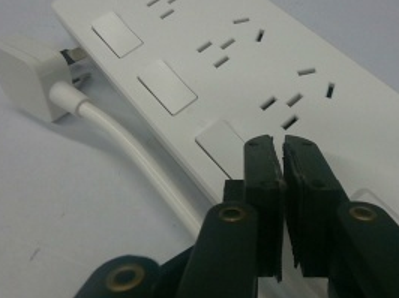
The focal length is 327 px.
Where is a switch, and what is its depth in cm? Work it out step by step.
Location: (221, 144)
Edges: (214, 161), (239, 138)
Size in pixels = sqrt((239 - 214)^2 + (161 - 138)^2) = 34 px
Physical size ≈ 1.3 cm
Depth = focal length * physical size / size in pixels = 327 * 1.3 / 34 = 12.5 cm
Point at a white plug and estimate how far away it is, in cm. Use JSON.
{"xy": [24, 77], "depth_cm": 14.8}
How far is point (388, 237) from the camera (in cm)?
6.3
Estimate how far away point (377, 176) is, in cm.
12.0
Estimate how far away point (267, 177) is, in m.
0.079
